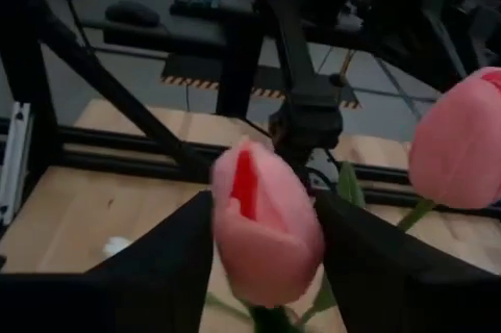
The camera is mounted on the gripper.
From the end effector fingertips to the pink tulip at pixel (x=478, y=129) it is 7.5cm.
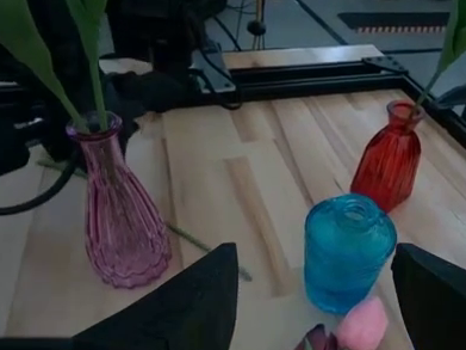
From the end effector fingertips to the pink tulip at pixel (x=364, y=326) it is 20.1cm.
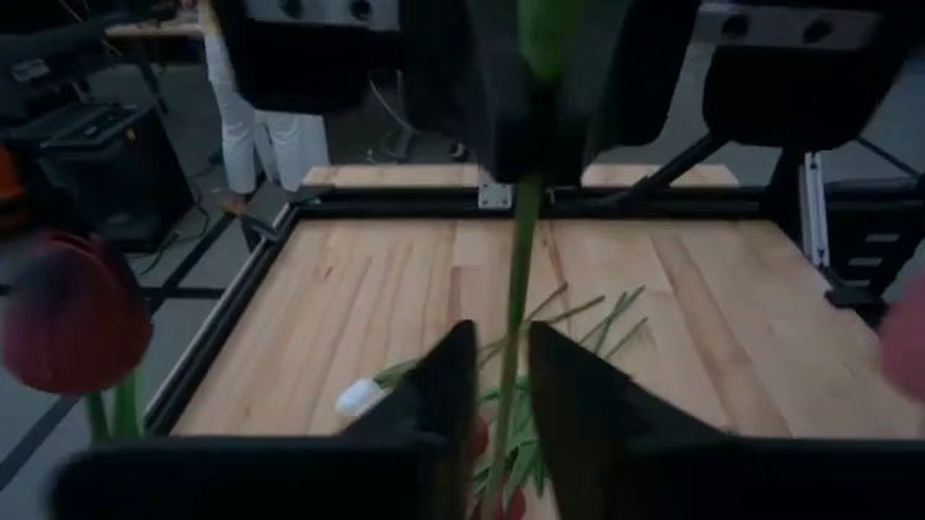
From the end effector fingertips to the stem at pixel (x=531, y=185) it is 4.3cm.
